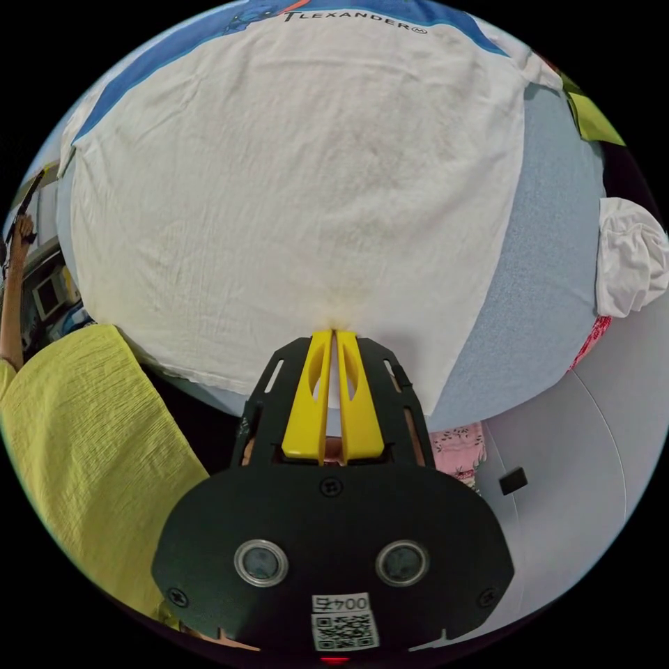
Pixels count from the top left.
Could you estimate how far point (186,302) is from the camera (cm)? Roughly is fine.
18cm
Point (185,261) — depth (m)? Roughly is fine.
0.15m
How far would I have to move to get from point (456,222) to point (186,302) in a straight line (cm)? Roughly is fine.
28cm
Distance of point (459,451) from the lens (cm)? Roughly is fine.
78cm
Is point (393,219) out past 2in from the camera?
Yep
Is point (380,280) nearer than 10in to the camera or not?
Yep
